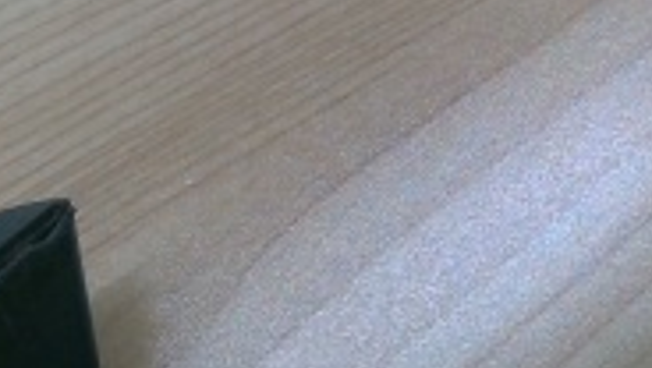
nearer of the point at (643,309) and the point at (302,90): The point at (643,309)
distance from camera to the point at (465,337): 10 centimetres
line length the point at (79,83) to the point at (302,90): 3 centimetres
